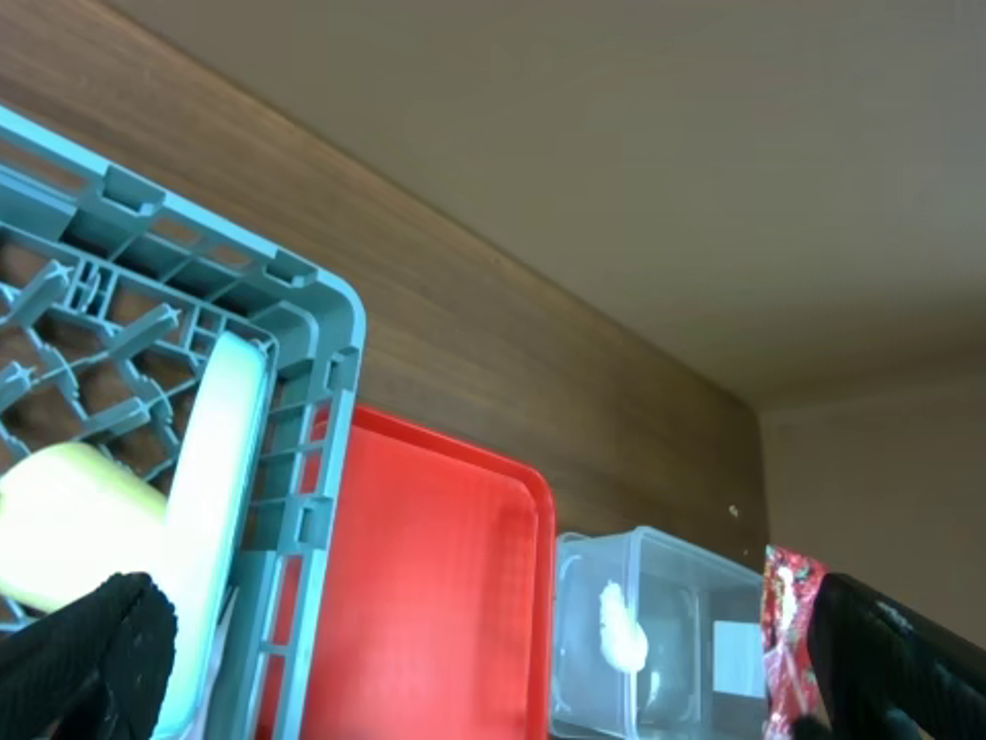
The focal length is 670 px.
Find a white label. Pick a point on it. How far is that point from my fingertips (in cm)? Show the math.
Where the fingertips would meet: at (485, 608), depth ≈ 9.5 cm
White label: at (740, 640), depth ≈ 76.8 cm
Ahead = object depth − fingertip depth = 76.8 − 9.5 = 67.3 cm
Right of the fingertips ≈ 28.9 cm
Down from the fingertips ≈ 27.7 cm
Total distance = √(ahead² + right² + down²) = √(67.3² + 28.9² + 27.7²) = 78.3 cm
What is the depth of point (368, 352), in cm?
54.4
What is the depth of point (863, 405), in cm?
99.5
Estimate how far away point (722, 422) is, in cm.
100.0
